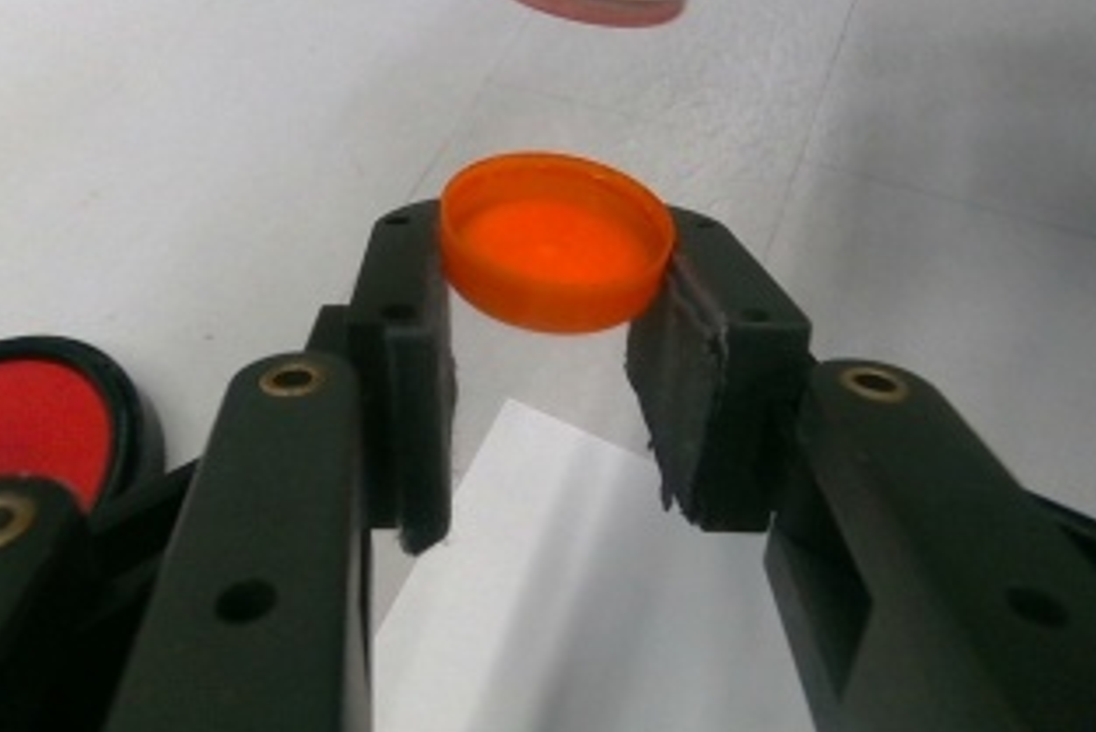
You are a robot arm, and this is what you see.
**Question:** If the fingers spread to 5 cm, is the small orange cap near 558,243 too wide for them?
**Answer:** no

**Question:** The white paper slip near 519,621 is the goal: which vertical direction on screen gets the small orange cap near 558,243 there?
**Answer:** down

